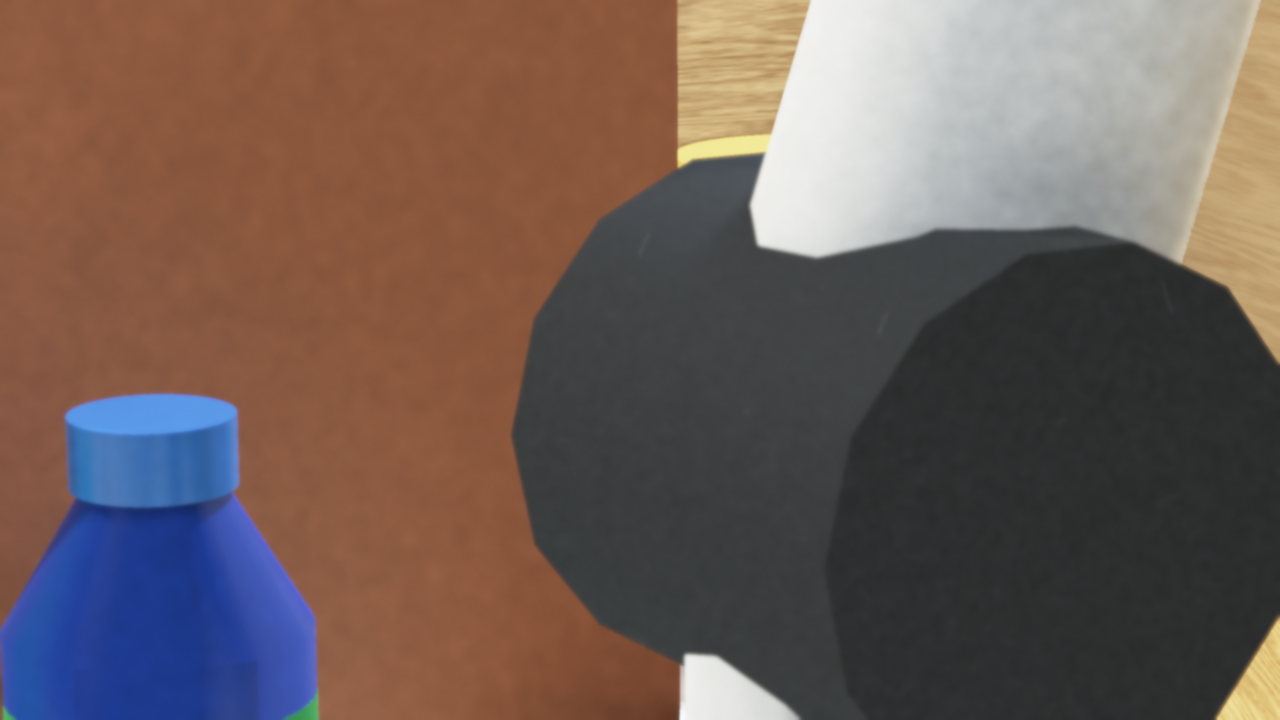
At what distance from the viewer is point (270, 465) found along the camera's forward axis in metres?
0.799

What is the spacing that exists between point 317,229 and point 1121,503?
24.8 centimetres

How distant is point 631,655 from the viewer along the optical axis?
87.2cm

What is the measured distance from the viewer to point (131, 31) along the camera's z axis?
761 mm

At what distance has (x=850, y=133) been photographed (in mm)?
602

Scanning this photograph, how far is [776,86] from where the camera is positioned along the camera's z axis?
4.874m

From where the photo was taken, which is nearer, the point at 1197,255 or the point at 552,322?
the point at 552,322

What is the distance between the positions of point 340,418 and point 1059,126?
0.251 meters

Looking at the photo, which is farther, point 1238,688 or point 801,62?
point 1238,688

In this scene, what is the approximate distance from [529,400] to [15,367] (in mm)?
150

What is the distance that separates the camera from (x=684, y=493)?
601mm

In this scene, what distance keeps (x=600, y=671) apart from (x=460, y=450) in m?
0.066

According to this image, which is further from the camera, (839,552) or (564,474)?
(564,474)

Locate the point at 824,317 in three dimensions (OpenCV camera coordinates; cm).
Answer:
(2.6, -0.6, 58.7)

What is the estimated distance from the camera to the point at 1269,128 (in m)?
4.932

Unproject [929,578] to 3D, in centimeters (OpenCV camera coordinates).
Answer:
(4.1, 3.1, 57.8)

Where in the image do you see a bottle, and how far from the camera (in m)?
(157, 582), 0.706 m

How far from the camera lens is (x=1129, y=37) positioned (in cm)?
59.6
